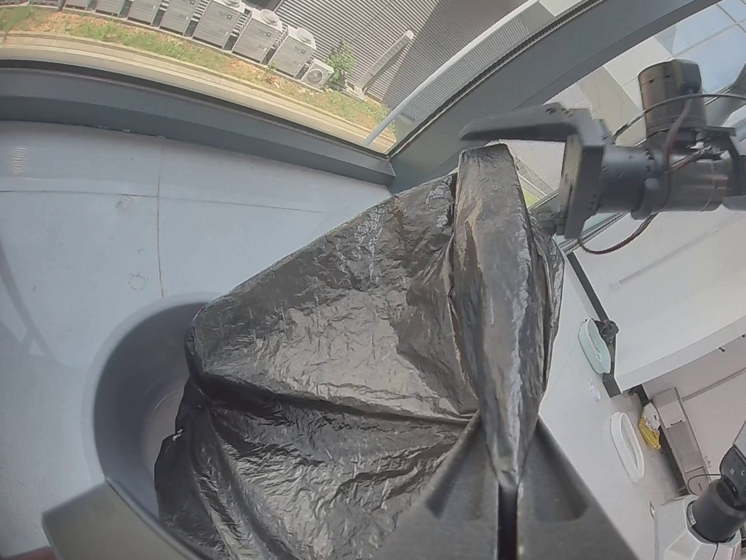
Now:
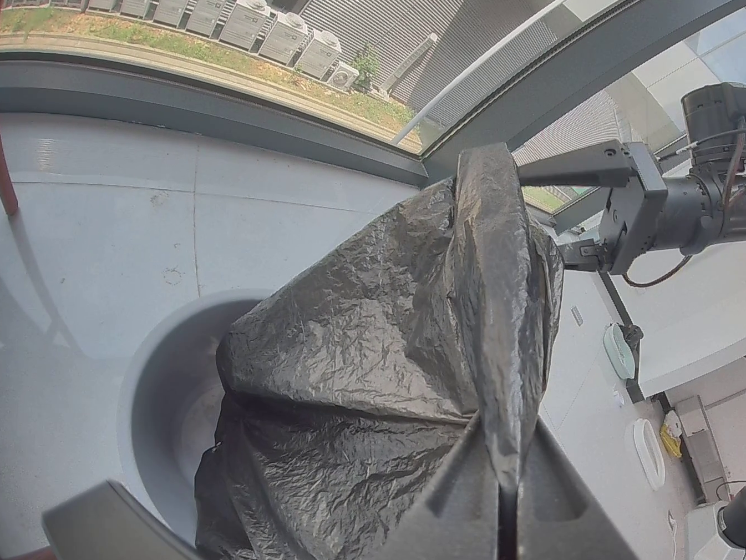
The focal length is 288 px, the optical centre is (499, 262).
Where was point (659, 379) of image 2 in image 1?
[635, 373]
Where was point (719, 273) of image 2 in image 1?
[692, 268]
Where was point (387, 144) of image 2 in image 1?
[354, 144]
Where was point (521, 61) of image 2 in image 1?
[488, 59]
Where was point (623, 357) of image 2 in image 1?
[598, 352]
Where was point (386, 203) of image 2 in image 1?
[356, 202]
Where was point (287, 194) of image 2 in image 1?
[249, 196]
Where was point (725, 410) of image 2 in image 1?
[703, 402]
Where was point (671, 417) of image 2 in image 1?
[649, 409]
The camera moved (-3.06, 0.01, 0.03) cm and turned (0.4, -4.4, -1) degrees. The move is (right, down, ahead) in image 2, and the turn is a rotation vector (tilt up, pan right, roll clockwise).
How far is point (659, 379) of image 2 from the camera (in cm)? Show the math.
In image 1: (635, 373)
Lens distortion: too large to triangulate
Estimated depth ≈ 180.0 cm
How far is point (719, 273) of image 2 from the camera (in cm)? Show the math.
In image 1: (692, 268)
Lens distortion: too large to triangulate
Estimated depth ≈ 240.1 cm
